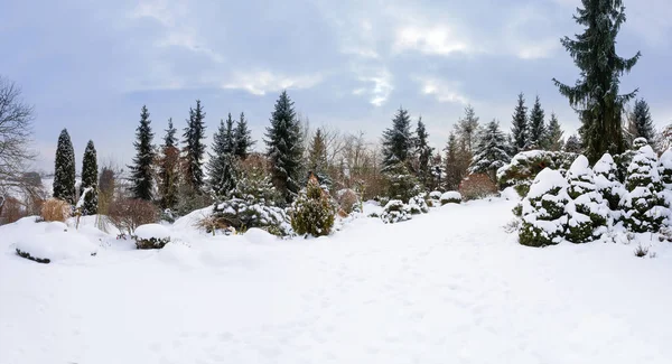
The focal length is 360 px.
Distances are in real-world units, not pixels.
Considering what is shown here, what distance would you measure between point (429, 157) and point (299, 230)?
893 inches

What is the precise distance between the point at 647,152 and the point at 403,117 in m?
22.8

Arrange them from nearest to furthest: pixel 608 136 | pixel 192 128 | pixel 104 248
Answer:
pixel 104 248, pixel 608 136, pixel 192 128

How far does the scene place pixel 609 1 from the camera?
1187cm

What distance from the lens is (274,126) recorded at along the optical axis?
21484 millimetres

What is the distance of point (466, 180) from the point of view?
17.6 meters

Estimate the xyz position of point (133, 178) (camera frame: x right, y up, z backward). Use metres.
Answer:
(-14.88, 0.25, -26.48)

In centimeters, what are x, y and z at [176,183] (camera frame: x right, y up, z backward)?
(-1131, -8, -2552)

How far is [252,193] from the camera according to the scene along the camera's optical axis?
38.5 ft

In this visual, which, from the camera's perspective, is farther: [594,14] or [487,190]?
[487,190]

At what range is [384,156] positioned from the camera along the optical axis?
29.1 metres

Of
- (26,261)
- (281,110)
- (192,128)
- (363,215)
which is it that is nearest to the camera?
(26,261)

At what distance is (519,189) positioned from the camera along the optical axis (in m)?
8.92

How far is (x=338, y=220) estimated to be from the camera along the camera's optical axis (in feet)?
40.6

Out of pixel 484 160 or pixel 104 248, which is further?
pixel 484 160

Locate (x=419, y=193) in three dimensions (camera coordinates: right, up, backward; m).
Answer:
(3.84, -0.52, -16.58)

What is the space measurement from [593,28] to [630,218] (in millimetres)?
9072

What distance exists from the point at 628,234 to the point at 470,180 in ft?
39.1

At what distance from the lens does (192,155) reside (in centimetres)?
2844

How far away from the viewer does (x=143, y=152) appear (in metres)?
26.9

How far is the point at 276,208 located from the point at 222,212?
5.29 feet

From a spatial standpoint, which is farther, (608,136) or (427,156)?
(427,156)

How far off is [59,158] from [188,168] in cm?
833
